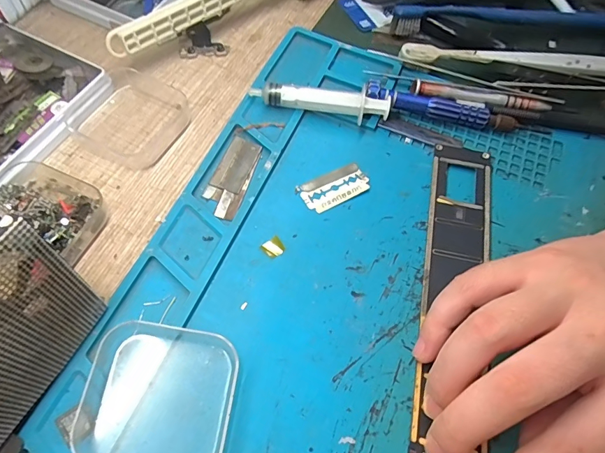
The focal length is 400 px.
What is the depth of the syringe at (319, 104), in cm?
26.1
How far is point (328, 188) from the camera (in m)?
0.24
